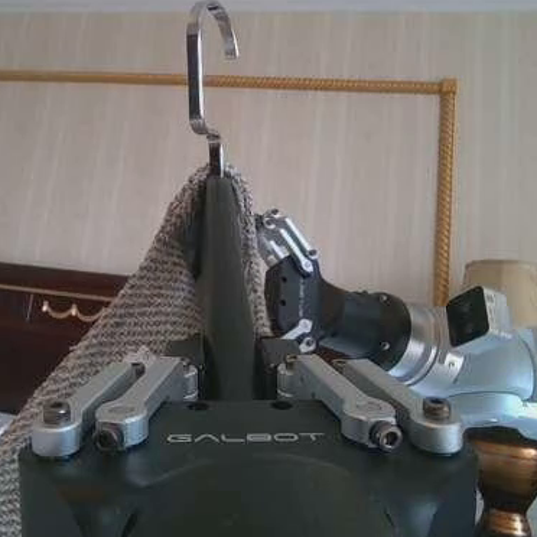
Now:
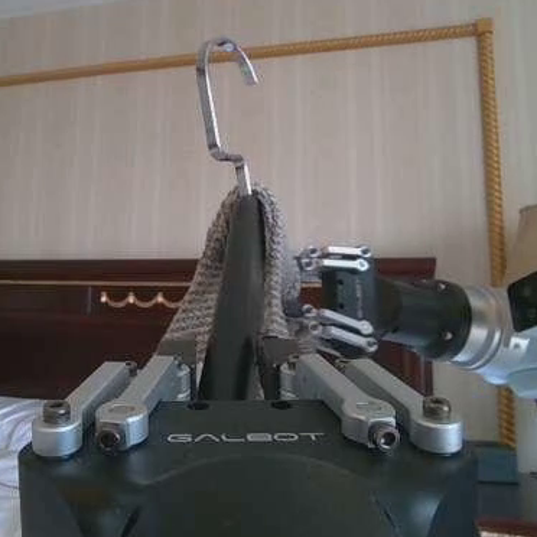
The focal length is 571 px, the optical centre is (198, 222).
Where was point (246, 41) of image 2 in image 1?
[221, 68]
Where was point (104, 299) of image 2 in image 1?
[46, 308]
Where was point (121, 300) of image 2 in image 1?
[64, 312]
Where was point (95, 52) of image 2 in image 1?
[69, 59]
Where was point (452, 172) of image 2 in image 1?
[405, 221]
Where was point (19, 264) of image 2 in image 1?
out of view
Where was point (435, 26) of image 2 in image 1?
[403, 80]
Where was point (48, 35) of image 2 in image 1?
[23, 35]
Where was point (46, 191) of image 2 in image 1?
[0, 191]
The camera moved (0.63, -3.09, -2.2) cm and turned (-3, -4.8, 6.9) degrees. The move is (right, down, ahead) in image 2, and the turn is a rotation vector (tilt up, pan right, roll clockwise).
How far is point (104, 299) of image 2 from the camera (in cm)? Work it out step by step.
Match in image 1: (46, 308)
Lens distortion: small
With the camera's turn undone = (46, 308) rotated by (3, 4.8, -6.9) degrees = (106, 291)
Parallax in y = 291 − 299 = -8 px, too small to triangulate
Estimated depth ≈ 208.8 cm
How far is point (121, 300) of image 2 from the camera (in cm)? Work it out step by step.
Match in image 1: (64, 312)
Lens distortion: small
With the camera's turn undone = (64, 312) rotated by (3, 4.8, -6.9) degrees = (124, 293)
Parallax in y = 293 − 300 = -7 px, too small to triangulate
Estimated depth ≈ 206.8 cm
